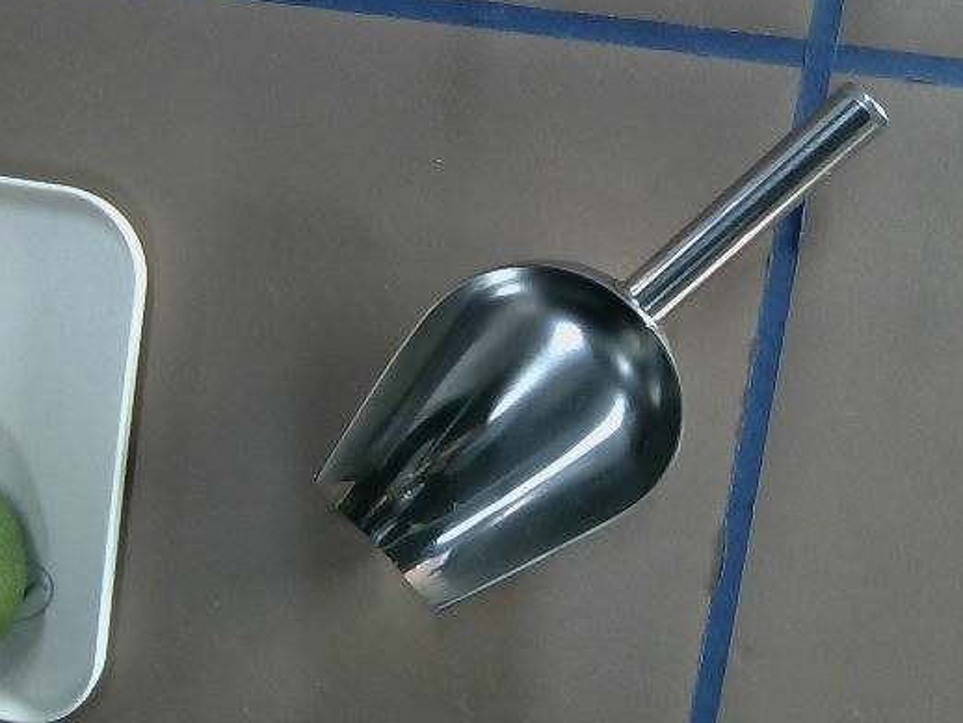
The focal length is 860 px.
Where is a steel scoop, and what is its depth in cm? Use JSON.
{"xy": [523, 417], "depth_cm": 30.5}
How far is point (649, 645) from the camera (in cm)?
33.9
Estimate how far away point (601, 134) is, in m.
0.32
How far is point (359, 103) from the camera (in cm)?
33.2
